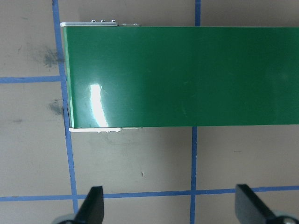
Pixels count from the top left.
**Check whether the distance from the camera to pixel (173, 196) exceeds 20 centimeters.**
Yes.

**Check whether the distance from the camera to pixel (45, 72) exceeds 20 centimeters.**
Yes.

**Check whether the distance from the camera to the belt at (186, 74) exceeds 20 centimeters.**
Yes.

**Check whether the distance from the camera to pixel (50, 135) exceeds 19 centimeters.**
Yes.

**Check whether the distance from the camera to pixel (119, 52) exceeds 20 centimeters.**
Yes.

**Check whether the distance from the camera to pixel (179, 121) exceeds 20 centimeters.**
Yes.

